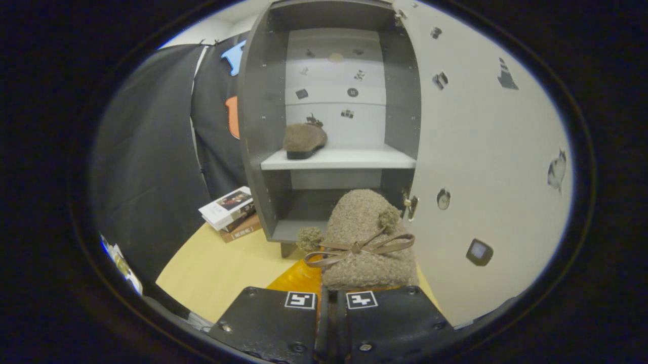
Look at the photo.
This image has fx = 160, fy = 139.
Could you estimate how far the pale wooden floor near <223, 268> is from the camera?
37.9cm
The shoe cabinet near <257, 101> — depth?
29.0cm
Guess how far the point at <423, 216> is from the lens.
27.9cm
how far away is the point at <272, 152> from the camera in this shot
40.2cm
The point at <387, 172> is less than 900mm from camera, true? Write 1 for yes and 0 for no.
1
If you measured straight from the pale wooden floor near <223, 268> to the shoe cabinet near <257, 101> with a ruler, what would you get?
57.1cm
